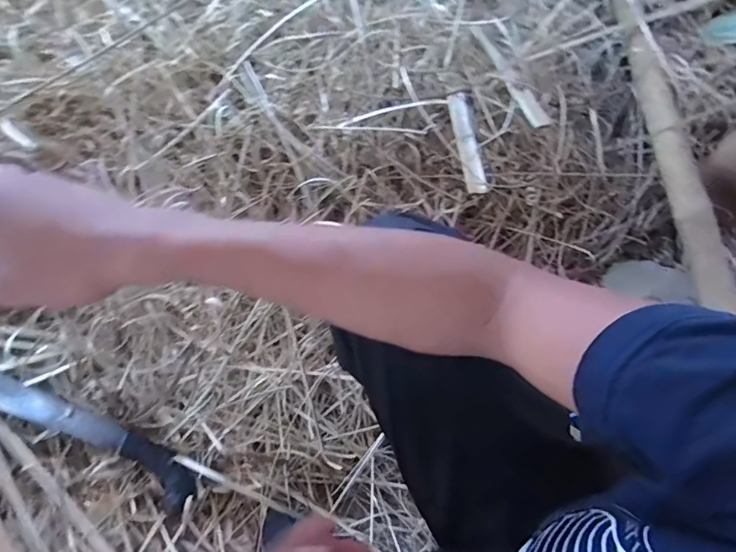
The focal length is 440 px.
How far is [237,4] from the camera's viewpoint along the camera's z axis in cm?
67.4

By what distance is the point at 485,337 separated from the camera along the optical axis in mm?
272

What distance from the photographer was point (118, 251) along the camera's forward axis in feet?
0.793

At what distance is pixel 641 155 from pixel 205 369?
74.6 centimetres

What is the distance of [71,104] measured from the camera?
25.64 inches

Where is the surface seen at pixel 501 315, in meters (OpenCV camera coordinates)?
(0.083, 0.024, 0.269)

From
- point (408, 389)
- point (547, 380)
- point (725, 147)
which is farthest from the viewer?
point (725, 147)

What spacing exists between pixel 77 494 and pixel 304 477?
307mm

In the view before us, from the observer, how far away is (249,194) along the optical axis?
0.677 m

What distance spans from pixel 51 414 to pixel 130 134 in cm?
40.6

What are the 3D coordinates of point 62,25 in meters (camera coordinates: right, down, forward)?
(-0.450, -0.368, 0.653)

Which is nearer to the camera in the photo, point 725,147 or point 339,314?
point 339,314

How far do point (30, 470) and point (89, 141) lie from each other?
1.518ft

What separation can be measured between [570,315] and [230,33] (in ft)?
2.129

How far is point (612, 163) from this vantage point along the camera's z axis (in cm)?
73.2

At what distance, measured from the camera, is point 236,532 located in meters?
0.625

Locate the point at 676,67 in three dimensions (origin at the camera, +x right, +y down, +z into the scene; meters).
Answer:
(0.480, -0.324, 0.665)

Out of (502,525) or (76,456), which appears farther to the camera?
(76,456)

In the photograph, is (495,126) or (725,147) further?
(725,147)

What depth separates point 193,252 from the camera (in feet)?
0.812

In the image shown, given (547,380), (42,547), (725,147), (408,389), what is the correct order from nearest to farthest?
(547,380), (408,389), (42,547), (725,147)

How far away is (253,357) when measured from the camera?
629 mm

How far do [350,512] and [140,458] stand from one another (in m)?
0.304
